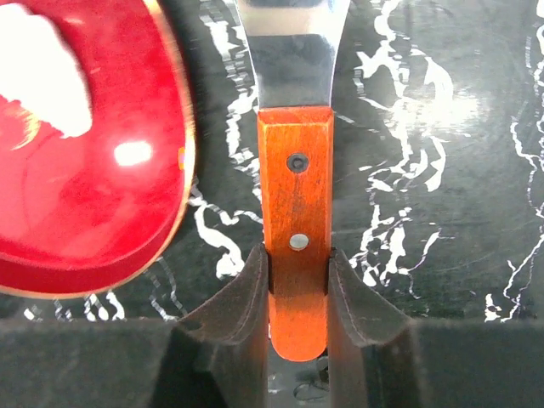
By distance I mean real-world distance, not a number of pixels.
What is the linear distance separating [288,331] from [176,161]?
0.497 feet

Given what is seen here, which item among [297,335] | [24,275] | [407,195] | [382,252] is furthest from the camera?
[24,275]

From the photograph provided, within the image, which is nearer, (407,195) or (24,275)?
(407,195)

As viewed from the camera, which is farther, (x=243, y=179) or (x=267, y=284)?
(x=243, y=179)

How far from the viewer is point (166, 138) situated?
249mm

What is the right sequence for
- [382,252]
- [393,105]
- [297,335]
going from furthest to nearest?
1. [382,252]
2. [393,105]
3. [297,335]

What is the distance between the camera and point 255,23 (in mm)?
100

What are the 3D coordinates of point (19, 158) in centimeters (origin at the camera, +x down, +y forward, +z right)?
(-3.2, 28.1, -18.0)

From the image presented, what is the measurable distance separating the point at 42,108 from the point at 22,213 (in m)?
0.097

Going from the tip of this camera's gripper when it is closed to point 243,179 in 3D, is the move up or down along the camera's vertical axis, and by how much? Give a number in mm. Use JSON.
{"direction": "up", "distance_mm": 36}

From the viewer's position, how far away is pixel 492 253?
24.1 cm

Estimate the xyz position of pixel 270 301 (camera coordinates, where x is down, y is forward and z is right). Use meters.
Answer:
(0.038, 0.142, 0.000)

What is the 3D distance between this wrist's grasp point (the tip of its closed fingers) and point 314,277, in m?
0.018

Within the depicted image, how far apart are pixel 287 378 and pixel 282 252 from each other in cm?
25.8

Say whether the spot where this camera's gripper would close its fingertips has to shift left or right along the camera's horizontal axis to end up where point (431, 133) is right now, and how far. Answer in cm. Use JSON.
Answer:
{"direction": "right", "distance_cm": 8.9}

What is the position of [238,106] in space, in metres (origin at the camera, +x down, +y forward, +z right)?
(-0.060, 0.231, -0.020)

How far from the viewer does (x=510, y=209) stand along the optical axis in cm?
22.4

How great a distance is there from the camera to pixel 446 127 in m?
0.210

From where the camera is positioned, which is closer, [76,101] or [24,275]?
[76,101]

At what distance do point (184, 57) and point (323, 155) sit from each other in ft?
0.480

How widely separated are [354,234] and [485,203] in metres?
0.088

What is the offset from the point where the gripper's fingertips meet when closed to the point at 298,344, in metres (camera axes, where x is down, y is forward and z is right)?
(0.039, 0.002, 0.005)

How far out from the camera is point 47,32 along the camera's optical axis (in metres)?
0.222

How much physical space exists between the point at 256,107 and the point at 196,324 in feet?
0.575

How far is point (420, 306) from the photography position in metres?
0.274

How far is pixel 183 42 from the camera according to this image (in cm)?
22.0

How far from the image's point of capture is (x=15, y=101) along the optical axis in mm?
259
